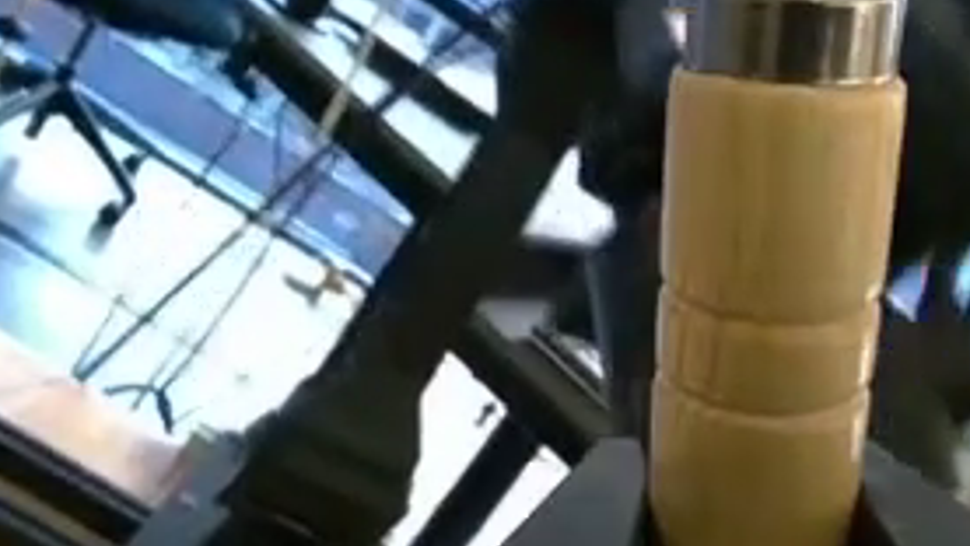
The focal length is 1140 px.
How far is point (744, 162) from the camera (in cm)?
8.4
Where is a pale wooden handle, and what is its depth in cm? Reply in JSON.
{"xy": [779, 152], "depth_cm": 8.3}
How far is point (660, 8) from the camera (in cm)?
49.3
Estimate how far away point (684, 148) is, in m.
0.087
